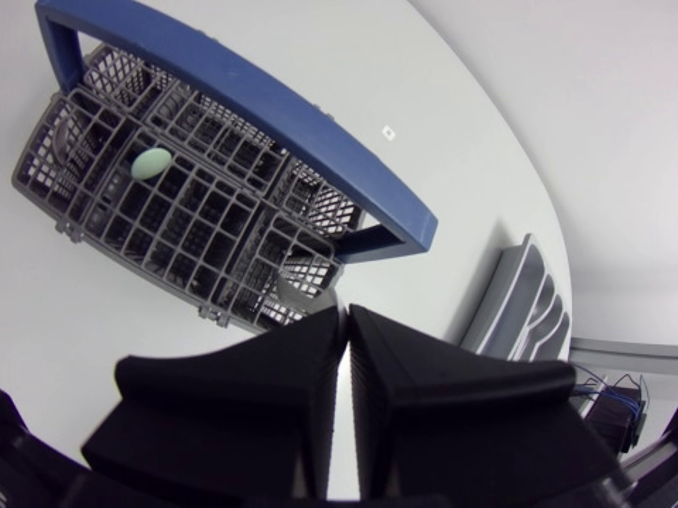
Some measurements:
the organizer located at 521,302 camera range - 473 millimeters
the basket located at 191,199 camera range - 175 millimeters
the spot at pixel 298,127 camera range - 95 millimeters
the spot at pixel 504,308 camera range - 490 millimeters
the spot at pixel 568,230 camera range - 672 millimeters
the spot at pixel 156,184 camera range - 156 millimeters
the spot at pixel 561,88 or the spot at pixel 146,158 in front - the spot at pixel 146,158
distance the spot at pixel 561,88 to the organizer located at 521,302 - 387 millimeters
